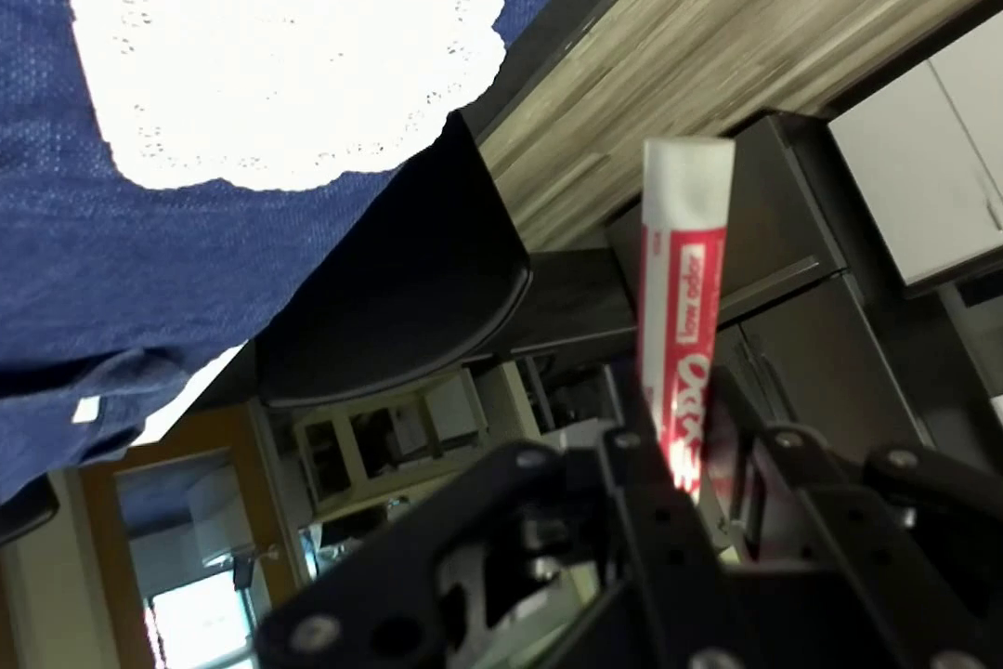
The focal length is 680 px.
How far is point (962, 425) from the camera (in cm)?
296.3
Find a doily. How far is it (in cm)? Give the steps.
Pixel: (266, 94)
Edges: (90, 95), (478, 95)
Span in pixels = 478 - 90 = 388 px
Actual span ≈ 23.7 cm
Distance from the camera = focal length × actual span / span in pixels = 680 × 23.7 / 388 = 41.5 cm
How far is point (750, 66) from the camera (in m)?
2.666
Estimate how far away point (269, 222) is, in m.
0.563
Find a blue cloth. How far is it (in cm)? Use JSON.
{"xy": [113, 277], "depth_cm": 55.5}
